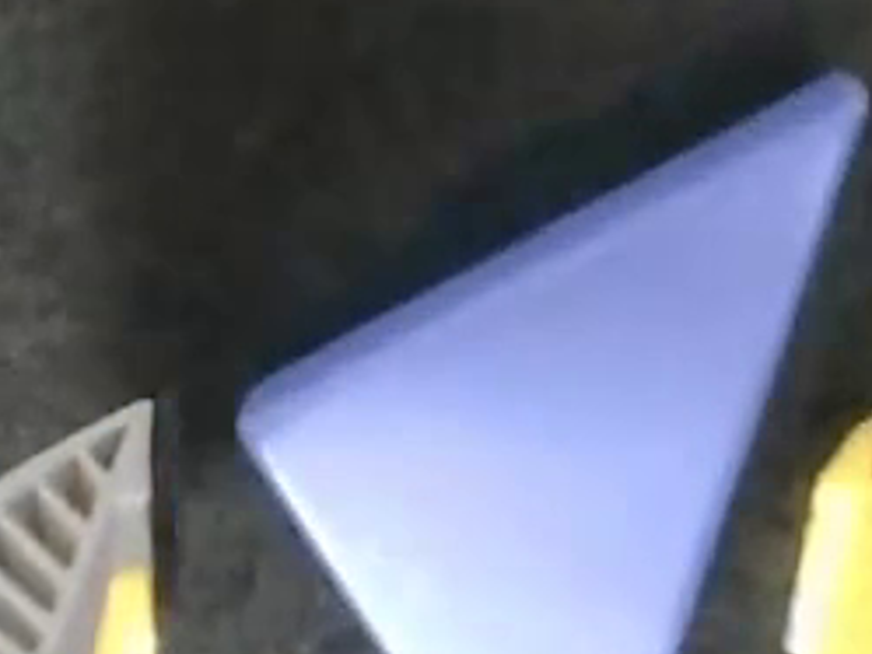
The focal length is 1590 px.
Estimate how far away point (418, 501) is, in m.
0.123
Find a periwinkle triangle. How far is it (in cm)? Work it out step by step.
Location: (576, 445)
Opposite edges: (272, 346), (731, 506)
Apparent size = sqrt((731 - 272)^2 + (506 - 346)^2) = 486 px
Physical size ≈ 3.7 cm
Distance from the camera = focal length * physical size / apparent size = 1590 * 3.7 / 486 = 12.1 cm
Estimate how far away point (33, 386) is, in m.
0.127
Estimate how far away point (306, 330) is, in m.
0.123
